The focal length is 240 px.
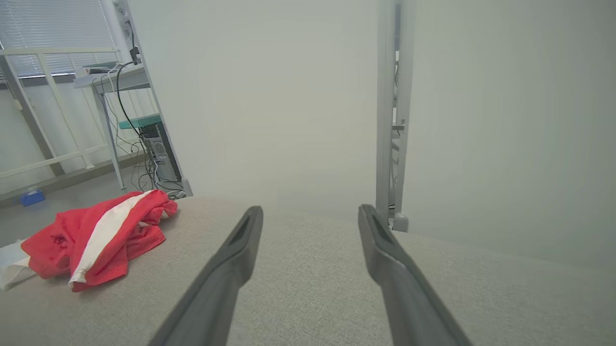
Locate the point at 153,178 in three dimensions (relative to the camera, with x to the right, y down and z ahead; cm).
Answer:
(-115.5, -10.5, 177.1)

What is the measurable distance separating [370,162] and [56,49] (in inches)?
97.00

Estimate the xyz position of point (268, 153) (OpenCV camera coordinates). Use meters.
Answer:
(-0.133, -0.136, 0.816)

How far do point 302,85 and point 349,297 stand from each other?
56.4 centimetres

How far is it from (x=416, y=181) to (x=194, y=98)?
0.831m

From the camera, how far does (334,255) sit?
34.7 cm

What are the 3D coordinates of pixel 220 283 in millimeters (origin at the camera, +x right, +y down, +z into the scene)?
(-25, 27, 69)

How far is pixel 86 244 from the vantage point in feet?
1.173

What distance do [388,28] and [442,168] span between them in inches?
13.31

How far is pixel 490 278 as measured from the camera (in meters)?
0.289

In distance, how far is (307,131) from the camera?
701mm

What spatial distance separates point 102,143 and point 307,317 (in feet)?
9.286

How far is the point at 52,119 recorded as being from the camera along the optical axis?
1.879m

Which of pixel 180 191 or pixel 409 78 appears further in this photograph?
pixel 180 191

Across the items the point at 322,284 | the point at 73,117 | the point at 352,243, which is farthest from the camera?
the point at 73,117

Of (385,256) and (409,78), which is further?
(409,78)

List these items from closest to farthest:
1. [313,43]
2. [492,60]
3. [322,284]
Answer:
1. [322,284]
2. [492,60]
3. [313,43]

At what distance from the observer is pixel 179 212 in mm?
548

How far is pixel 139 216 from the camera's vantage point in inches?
16.15

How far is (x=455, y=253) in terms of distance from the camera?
1.115ft

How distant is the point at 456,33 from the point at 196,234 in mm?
629

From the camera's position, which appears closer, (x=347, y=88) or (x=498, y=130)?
(x=498, y=130)

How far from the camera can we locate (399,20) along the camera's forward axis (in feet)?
1.618
